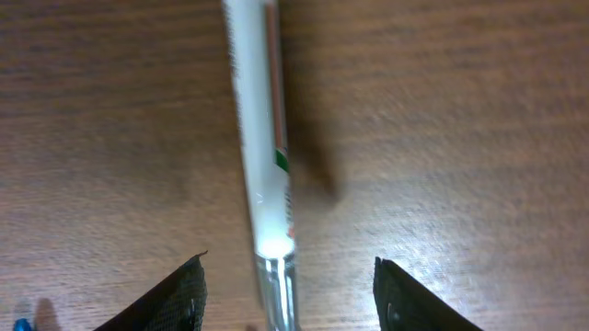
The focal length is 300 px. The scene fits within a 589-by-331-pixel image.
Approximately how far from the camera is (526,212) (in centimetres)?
12.2

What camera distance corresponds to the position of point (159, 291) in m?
0.070

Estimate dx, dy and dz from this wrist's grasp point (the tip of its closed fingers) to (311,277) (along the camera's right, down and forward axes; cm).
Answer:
(0.9, 1.4, 3.4)

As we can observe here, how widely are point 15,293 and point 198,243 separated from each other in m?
0.087

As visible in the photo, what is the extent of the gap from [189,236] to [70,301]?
6.5 cm

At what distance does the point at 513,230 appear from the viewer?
0.407 feet

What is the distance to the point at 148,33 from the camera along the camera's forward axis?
105mm

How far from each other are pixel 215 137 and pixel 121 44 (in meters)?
0.046

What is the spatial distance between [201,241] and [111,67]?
7.5 centimetres

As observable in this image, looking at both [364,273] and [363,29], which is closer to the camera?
[363,29]

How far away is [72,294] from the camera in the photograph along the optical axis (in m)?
0.132

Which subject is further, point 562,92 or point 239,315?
point 239,315

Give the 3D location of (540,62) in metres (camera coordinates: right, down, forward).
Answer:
(0.091, -0.037, 0.108)

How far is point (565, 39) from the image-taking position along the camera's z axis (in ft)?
0.348

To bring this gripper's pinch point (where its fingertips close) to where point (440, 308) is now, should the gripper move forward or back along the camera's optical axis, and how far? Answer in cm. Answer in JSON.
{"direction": "back", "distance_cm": 3.2}

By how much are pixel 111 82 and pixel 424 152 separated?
121 millimetres

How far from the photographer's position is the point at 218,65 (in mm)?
108

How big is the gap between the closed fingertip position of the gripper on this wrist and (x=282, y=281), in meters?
0.023

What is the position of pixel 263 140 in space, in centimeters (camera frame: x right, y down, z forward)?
(-0.9, -0.8, 10.0)

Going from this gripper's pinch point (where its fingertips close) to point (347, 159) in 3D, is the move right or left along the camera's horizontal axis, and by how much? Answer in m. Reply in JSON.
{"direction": "right", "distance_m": 0.022}

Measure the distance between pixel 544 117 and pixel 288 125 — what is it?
9.8 centimetres

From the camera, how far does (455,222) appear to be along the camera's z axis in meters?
0.123

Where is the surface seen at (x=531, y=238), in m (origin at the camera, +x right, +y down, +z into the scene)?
(0.101, 0.031, 0.125)

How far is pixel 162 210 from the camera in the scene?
4.80 inches
